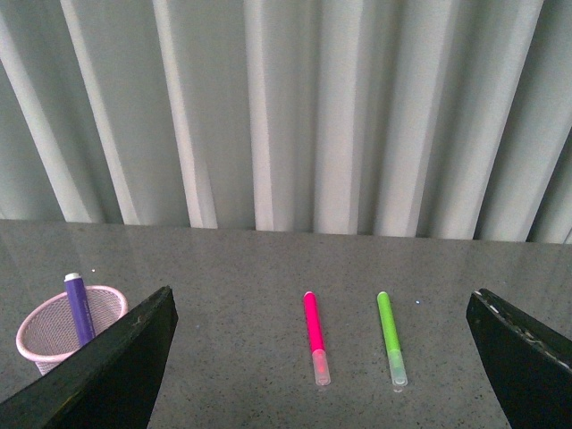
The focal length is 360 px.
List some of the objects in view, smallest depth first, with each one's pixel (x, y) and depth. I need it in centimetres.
pink basket: [47, 336]; 34.0 cm
purple marker: [75, 289]; 34.2 cm
pink marker: [323, 378]; 37.5 cm
green marker: [398, 374]; 37.8 cm
white curtain: [450, 119]; 56.6 cm

